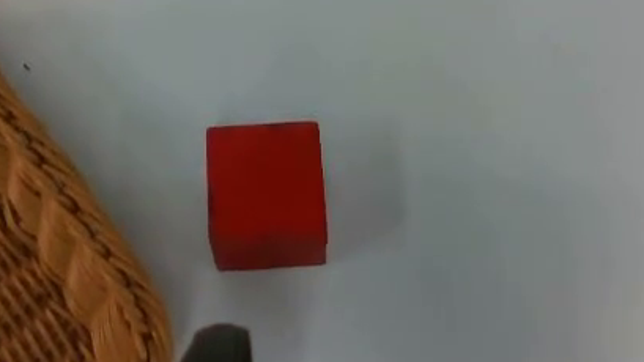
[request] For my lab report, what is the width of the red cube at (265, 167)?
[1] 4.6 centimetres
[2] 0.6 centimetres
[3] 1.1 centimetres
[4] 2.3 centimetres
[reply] 1
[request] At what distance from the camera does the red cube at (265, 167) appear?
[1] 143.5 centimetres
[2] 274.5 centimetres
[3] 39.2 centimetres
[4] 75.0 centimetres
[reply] 3
